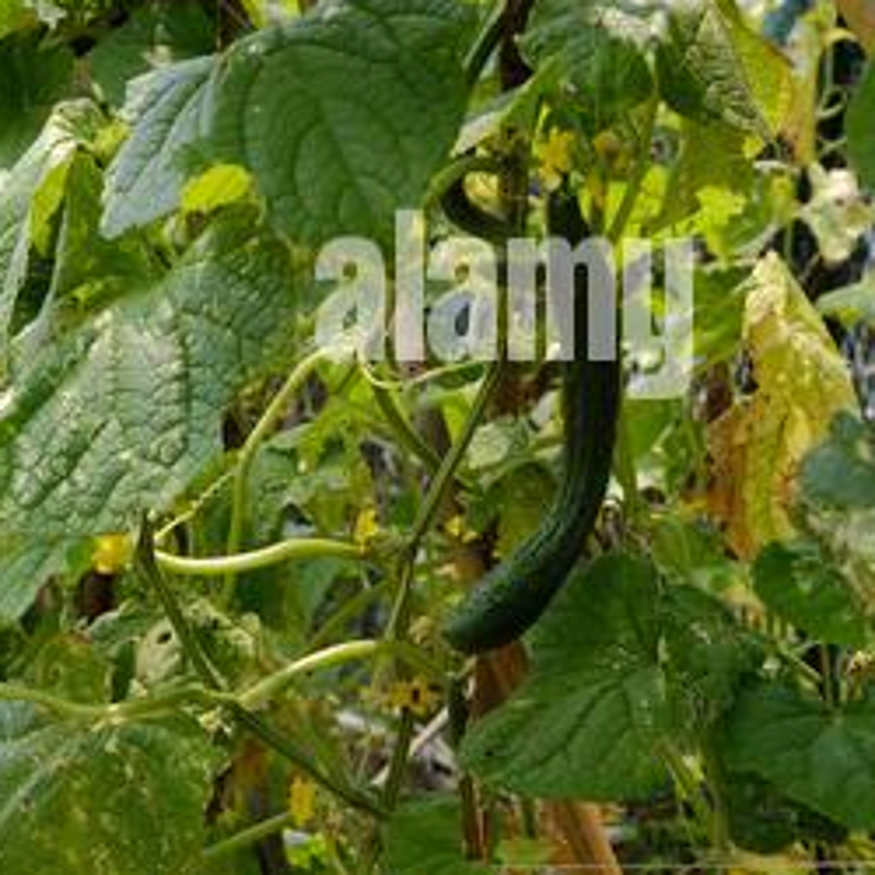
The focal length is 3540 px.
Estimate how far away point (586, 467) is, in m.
1.75
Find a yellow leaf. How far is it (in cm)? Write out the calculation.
Location: (775, 411)
Edges: (747, 558), (782, 260)
Apparent size = sqrt((782 - 747)^2 + (558 - 260)^2) = 300 px
True size ≈ 16.5 cm
Depth = focal length * true size / apparent size = 3540 * 16.5 / 300 = 194.7 cm
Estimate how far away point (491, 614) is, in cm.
175.7
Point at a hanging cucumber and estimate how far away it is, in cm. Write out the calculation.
Location: (579, 477)
Edges: (512, 642), (575, 201)
Apparent size = sqrt((575 - 512)^2 + (642 - 201)^2) = 445 px
True size ≈ 22.0 cm
Depth = focal length * true size / apparent size = 3540 * 22.0 / 445 = 175.0 cm
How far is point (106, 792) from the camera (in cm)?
181.5
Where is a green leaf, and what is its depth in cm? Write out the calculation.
Location: (344, 103)
Edges: (124, 166), (463, 5)
Apparent size = sqrt((463 - 124)^2 + (166 - 5)^2) = 375 px
True size ≈ 16.9 cm
Depth = focal length * true size / apparent size = 3540 * 16.9 / 375 = 159.5 cm
